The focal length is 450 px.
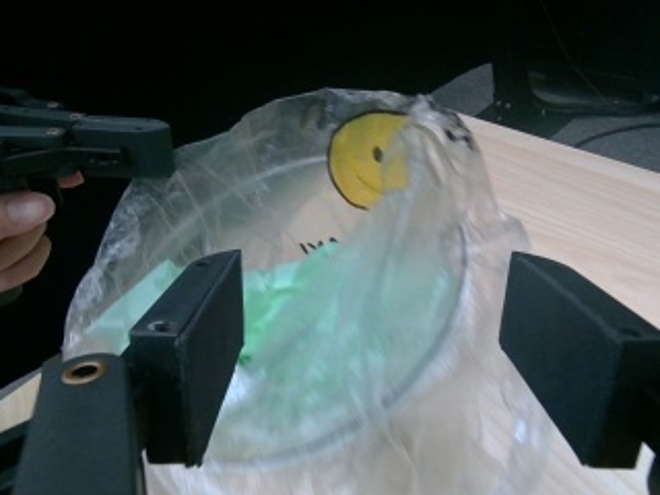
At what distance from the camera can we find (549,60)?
4.757ft

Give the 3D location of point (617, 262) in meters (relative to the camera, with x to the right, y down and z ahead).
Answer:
(0.210, 0.011, 0.326)

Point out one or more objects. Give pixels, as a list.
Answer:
- bag [326, 310]

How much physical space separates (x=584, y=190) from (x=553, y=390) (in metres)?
0.364

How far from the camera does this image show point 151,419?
71mm

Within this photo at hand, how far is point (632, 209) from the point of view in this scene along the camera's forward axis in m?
0.355

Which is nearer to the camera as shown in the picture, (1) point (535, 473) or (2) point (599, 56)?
(1) point (535, 473)

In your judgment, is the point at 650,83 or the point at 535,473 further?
the point at 650,83

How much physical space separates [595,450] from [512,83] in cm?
159.7

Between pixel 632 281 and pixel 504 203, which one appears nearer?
pixel 632 281

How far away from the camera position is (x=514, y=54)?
138.9 cm

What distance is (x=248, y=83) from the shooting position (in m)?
1.052

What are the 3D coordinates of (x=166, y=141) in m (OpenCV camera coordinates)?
(-0.074, -0.048, 0.201)

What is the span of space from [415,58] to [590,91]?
61.8 centimetres

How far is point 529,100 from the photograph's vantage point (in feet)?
4.876

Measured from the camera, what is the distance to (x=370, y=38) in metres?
1.205

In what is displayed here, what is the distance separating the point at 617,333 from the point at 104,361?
7.4cm

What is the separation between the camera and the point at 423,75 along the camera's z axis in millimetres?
1396
